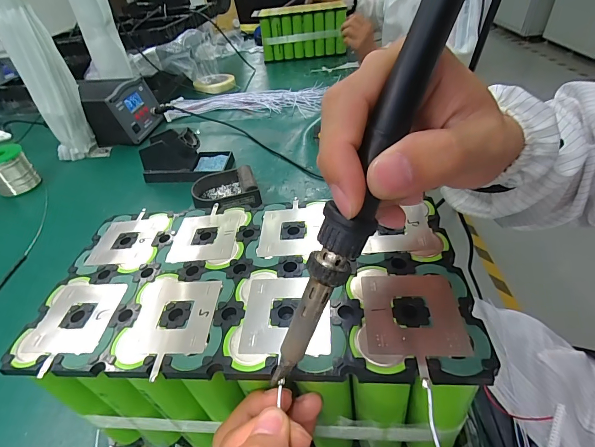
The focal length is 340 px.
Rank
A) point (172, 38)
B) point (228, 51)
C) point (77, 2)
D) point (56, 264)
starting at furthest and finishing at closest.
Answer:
point (228, 51)
point (172, 38)
point (77, 2)
point (56, 264)

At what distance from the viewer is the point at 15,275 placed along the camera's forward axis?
443 mm

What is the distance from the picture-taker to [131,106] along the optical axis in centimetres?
68.4

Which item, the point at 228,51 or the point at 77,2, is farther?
the point at 228,51

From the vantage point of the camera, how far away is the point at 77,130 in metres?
0.632

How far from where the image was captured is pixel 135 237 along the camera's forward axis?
0.885 feet

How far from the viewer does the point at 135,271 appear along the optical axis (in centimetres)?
24.1

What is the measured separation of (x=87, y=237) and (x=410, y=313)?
0.491m

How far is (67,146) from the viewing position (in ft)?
2.127

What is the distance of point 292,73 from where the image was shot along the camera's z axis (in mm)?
985

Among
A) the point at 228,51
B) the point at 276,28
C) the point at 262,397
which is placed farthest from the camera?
the point at 228,51

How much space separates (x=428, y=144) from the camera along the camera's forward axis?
0.389 feet

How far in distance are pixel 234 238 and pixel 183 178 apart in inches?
14.51

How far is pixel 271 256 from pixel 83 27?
0.790 metres

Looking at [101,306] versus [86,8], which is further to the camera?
[86,8]

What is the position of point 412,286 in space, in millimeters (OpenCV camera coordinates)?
(66, 36, 202)

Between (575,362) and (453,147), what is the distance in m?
0.499

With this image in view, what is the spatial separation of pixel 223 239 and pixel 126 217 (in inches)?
4.06

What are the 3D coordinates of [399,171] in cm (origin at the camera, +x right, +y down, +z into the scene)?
(3.6, -1.8, 12.0)

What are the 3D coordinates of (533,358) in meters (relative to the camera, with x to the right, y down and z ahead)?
(0.306, 0.174, 0.465)

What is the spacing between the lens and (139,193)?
1.878ft

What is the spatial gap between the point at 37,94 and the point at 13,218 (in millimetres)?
226

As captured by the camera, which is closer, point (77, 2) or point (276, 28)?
point (77, 2)
